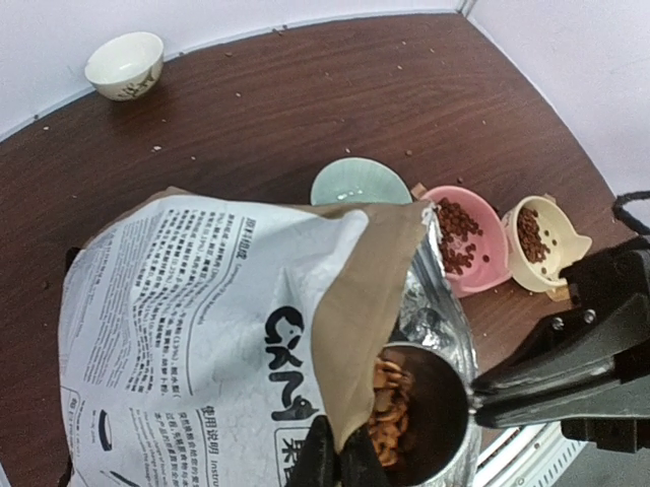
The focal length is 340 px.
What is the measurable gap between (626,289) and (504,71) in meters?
0.681

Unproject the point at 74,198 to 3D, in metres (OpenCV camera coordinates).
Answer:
(-0.330, -0.071, 0.346)

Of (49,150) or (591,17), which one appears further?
(591,17)

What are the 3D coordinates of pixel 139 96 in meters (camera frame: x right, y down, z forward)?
(-0.286, -0.231, 0.412)

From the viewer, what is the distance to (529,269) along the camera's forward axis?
373mm

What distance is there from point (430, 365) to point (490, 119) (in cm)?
54.3

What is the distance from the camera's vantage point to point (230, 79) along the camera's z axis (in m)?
0.450

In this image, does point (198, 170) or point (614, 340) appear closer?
point (614, 340)

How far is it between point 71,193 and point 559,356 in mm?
499

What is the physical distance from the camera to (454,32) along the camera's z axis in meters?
0.618

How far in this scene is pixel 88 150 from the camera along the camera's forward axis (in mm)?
372

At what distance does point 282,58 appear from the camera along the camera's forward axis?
48.5 centimetres

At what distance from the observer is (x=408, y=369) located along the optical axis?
12.9 cm

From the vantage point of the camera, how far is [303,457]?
69 millimetres

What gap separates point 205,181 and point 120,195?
4.40 inches

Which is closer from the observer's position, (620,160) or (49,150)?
(49,150)

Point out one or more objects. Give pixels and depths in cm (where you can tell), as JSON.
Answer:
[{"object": "pink bowl", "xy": [493, 254], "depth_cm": 38.2}, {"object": "empty green bowl", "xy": [355, 186], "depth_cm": 37.9}, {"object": "cream bowl", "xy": [564, 254], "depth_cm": 41.7}, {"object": "printed paper bag", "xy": [183, 303]}]

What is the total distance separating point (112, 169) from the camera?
36.9cm
